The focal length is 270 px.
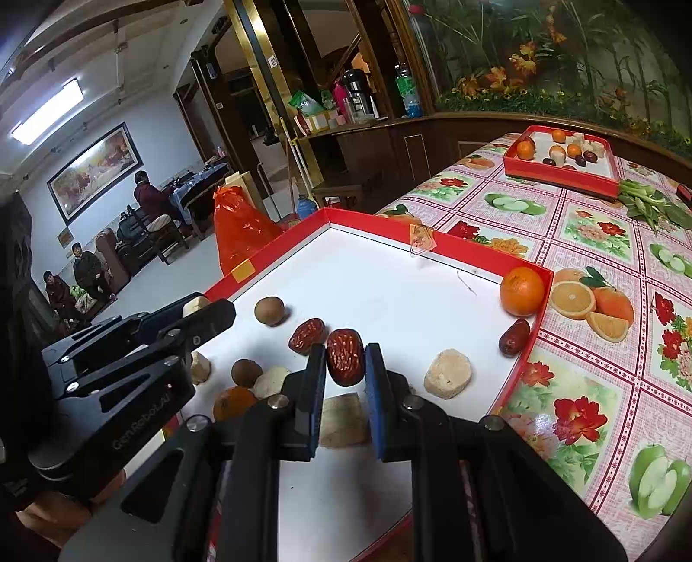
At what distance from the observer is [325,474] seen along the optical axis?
118 mm

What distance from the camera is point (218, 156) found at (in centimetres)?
357.0

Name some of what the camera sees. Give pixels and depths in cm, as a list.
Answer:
- orange (522, 290): 14.5 cm
- brown round fruit (269, 308): 21.4 cm
- red date (345, 357): 11.3 cm

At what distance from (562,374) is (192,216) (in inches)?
146.70

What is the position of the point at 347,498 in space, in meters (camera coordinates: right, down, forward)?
(0.003, 0.110, 0.104)

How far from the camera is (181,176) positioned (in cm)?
387.0

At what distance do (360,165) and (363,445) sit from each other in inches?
65.72

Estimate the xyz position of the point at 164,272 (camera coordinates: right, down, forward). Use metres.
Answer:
(-2.232, -0.158, 2.785)

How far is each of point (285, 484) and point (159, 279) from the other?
10.900ft

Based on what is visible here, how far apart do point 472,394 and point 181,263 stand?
3362mm

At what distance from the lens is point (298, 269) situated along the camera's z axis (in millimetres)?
279

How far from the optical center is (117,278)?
294.3 centimetres

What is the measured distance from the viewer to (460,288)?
19.7 centimetres

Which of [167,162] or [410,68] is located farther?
[167,162]

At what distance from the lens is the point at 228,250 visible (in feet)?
2.943

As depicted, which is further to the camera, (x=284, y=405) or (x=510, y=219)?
(x=510, y=219)

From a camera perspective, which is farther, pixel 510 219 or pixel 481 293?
pixel 510 219

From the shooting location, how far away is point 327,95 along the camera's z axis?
1.662 metres
